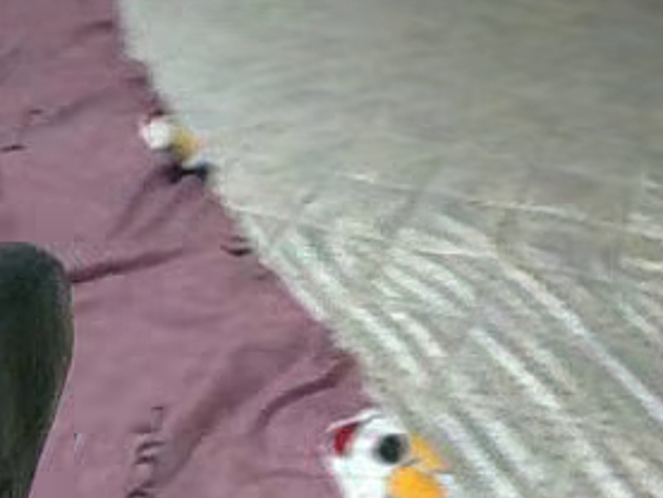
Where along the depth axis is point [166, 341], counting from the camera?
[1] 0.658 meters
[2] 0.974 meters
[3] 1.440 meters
[1] 0.658 meters
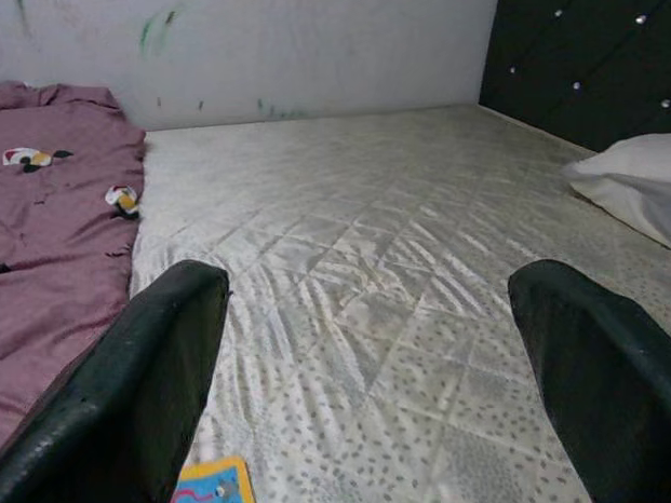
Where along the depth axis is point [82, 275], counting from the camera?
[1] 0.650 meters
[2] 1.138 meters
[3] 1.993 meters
[1] 0.650 meters
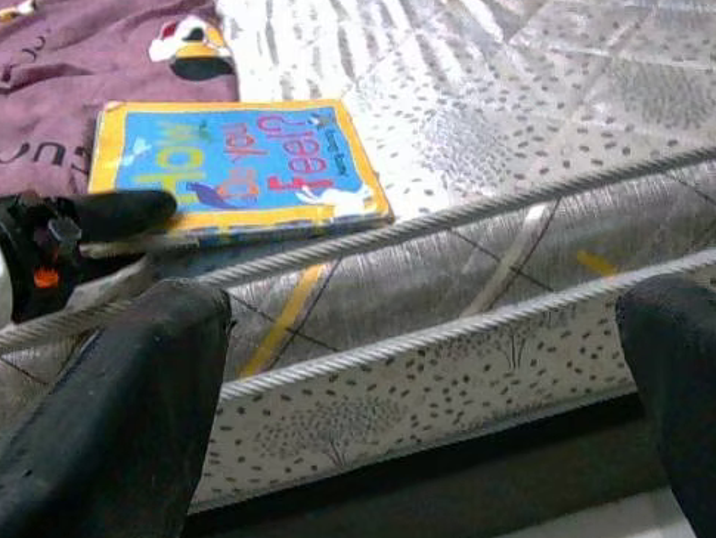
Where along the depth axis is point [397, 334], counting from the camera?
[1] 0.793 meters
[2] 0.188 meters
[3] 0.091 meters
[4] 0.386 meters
[4] 0.386 meters
